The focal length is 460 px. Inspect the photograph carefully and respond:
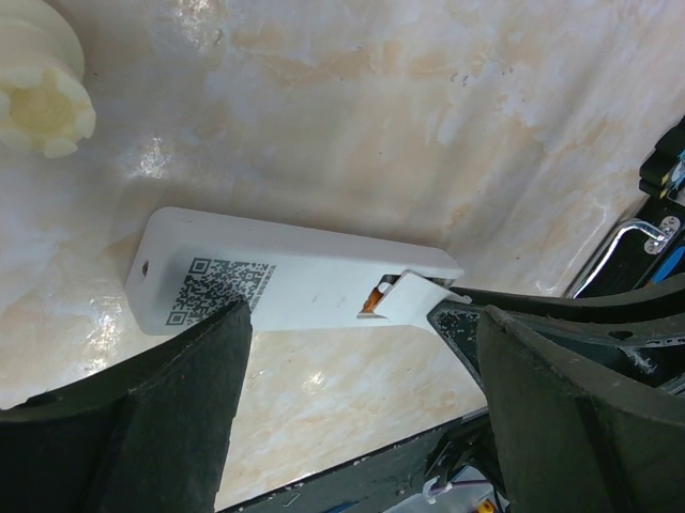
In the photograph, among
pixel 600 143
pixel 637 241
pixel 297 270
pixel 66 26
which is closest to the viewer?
pixel 66 26

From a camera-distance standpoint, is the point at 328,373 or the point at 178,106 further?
the point at 328,373

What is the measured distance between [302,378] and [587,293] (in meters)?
0.31

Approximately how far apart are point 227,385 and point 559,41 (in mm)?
196

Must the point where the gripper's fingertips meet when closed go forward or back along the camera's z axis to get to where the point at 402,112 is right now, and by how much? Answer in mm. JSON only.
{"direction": "forward", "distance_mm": 22}

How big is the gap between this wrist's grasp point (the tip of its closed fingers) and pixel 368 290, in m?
0.04

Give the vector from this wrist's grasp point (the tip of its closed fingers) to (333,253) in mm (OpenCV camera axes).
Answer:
(-8, -20, 13)

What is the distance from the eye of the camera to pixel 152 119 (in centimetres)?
12.1

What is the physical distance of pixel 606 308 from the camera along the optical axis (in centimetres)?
21.6

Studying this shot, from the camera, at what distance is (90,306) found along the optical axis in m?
0.14

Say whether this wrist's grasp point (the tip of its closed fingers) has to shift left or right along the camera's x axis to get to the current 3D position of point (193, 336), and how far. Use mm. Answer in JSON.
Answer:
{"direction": "left", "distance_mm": 41}

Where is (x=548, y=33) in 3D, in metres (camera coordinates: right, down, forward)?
(0.088, -0.095, 0.192)

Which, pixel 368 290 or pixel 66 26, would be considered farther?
pixel 368 290

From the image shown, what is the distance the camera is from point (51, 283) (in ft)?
0.43

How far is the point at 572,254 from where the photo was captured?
369 millimetres

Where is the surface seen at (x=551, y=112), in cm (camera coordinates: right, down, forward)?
(10.6, -7.3, 22.9)

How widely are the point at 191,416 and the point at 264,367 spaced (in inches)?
4.48

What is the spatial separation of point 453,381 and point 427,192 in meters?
0.22

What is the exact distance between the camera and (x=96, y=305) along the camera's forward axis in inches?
5.67

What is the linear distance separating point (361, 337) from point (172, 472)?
163mm

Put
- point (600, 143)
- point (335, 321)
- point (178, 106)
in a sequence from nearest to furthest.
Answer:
point (178, 106)
point (335, 321)
point (600, 143)

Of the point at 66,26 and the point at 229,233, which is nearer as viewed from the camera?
the point at 66,26

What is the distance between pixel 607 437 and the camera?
0.07 metres

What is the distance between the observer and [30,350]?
0.14m

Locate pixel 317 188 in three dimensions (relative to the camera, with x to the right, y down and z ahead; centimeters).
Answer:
(-0.9, -2.5, 16.9)

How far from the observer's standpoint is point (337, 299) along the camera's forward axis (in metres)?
0.18

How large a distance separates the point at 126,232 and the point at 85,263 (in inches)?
0.56
